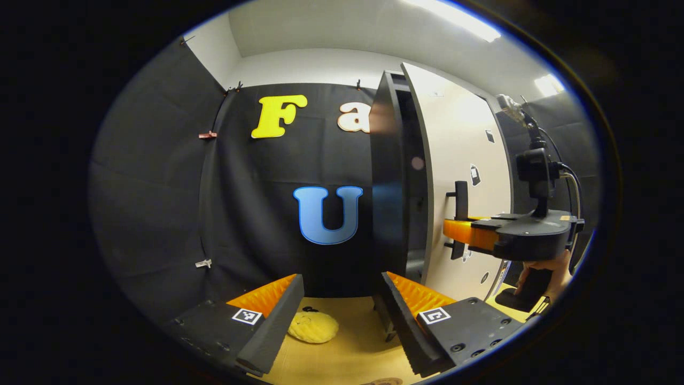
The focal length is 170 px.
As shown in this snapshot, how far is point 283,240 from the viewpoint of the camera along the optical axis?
0.725 m

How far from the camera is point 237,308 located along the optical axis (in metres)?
0.063

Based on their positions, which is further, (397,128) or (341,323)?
(341,323)

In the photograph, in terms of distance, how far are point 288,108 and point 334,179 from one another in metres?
0.517

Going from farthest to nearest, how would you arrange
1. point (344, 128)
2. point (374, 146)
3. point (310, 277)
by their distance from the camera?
point (344, 128), point (310, 277), point (374, 146)

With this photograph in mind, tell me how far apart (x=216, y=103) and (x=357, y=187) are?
0.991 m

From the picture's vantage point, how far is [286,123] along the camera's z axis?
2.531ft

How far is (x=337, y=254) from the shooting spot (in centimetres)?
75.4

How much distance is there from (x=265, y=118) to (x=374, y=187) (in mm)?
680

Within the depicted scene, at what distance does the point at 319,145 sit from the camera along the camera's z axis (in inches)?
31.28

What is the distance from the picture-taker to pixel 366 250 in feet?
2.538

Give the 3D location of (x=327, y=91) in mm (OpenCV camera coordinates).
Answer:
(-81, -699, 854)

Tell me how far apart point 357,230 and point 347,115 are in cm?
68.9

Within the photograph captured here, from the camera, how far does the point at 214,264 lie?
620 millimetres

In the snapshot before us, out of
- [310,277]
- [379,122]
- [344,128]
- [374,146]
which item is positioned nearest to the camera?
[379,122]

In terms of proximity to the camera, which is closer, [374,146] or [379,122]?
[379,122]

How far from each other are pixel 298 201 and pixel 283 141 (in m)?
0.343

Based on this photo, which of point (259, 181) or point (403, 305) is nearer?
point (403, 305)

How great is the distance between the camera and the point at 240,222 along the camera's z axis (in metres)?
0.694

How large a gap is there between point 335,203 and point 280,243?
333mm

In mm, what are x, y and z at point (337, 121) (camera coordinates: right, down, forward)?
(-18, -437, 833)

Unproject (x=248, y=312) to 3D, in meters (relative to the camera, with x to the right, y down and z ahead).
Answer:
(-0.051, 0.074, 0.062)

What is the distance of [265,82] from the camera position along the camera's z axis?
79.4cm
